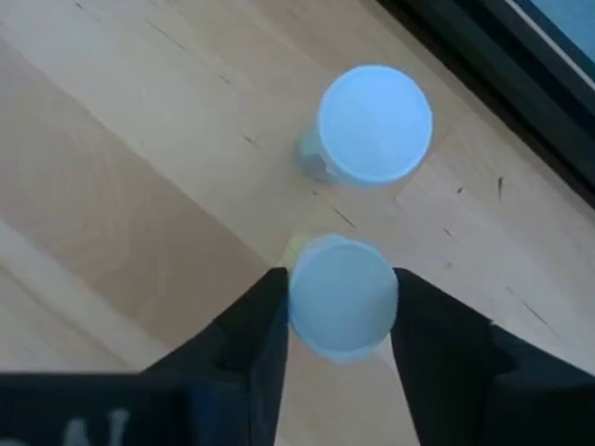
Q1. Depth estimate for the black frame bar near column 558, row 104, please. I need it in cm. Just the number.
A1. 14.3

Q2. The spot at pixel column 366, row 219 — depth in cm? Just the number.
A2. 15.6

Q3. Please tell me whether the spot at pixel column 378, row 172 or the spot at pixel column 239, row 172 is farther from the camera.
A3. spot at pixel column 239, row 172

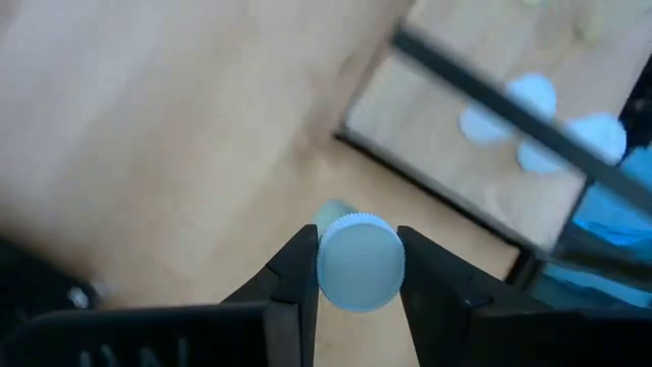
Q4. Depth estimate for the spot at pixel column 186, row 67, please. I need it in cm. Just the number.
A4. 27.8

Q5. The spot at pixel column 183, row 46 — depth in cm? Just the number.
A5. 27.8

Q6. Please tell me whether the medicine bottle near column 359, row 261 or the spot at pixel column 212, row 76 is farther from the camera.
A6. spot at pixel column 212, row 76

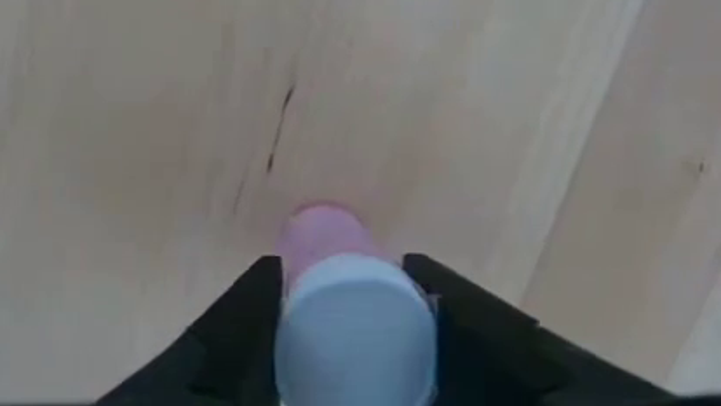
Q7. Depth estimate for the pale cap near column 354, row 351, please. I need it in cm. Just the number.
A7. 8.1

Q8. The spot at pixel column 549, row 337 — depth in cm? Just the number.
A8. 7.8

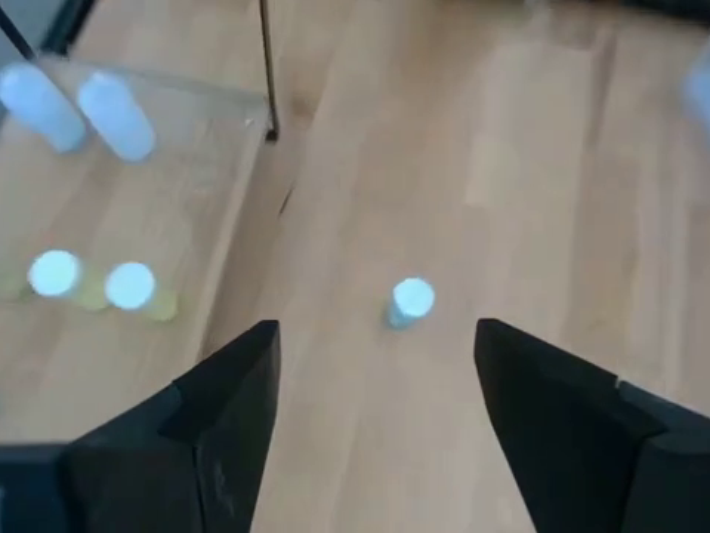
Q9. Depth estimate for the lone bottle near column 411, row 302, please. I need it in cm. Just the number.
A9. 31.6

Q10. The spot at pixel column 414, row 493 — depth in cm? Just the number.
A10. 34.0

